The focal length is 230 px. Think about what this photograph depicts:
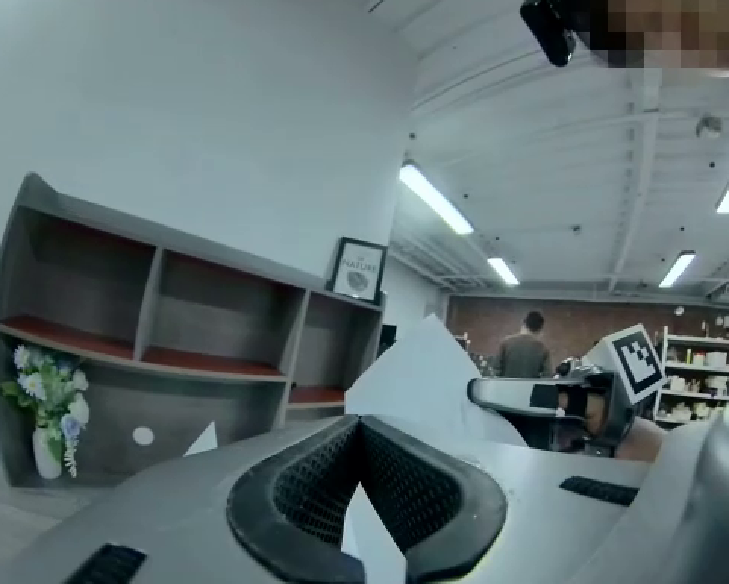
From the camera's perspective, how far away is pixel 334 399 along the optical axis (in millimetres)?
580

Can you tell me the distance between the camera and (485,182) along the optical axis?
2.190 metres

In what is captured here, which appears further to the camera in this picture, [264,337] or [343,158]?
[343,158]

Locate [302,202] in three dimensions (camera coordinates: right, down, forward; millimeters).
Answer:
(-180, -264, 635)

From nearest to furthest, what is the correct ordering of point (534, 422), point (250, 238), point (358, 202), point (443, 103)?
1. point (534, 422)
2. point (250, 238)
3. point (358, 202)
4. point (443, 103)

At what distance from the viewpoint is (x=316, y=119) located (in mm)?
654

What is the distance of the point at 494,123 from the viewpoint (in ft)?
4.851

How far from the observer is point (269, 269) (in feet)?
1.864

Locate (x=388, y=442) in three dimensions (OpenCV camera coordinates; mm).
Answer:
(10, 61, 82)

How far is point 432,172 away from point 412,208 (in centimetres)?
76.7

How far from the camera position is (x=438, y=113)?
1.537 m

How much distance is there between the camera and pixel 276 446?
6.9cm

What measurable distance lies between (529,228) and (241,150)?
344.1 centimetres

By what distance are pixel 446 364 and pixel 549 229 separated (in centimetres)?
354.6

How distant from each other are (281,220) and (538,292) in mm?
5397

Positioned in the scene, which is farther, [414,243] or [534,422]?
[414,243]

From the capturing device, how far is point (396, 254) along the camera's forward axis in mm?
4370

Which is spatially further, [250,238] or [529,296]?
[529,296]

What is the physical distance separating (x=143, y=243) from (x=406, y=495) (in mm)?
491

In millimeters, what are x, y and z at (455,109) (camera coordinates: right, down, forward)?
(713, -1414, 1467)

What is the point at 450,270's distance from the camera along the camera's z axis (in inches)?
187.45

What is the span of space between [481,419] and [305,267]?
57.2cm

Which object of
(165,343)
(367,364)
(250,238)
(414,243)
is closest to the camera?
(165,343)
